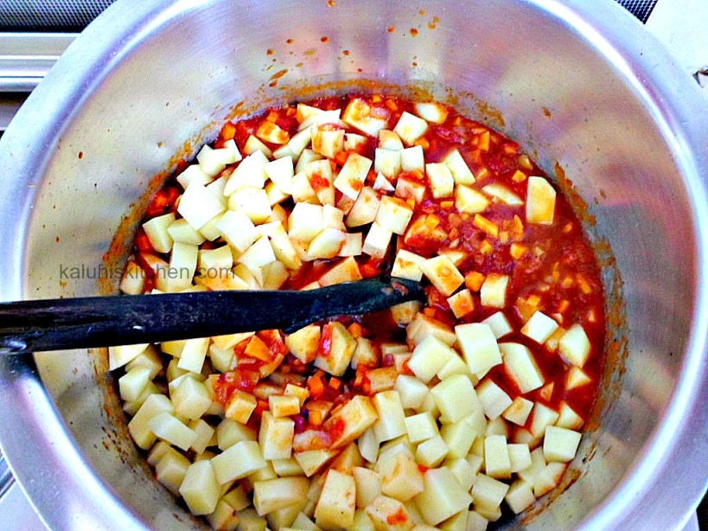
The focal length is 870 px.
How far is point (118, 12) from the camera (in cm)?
38.7
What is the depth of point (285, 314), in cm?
37.4
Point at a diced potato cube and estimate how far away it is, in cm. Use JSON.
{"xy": [441, 496], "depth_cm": 38.3}
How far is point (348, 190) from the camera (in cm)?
44.9
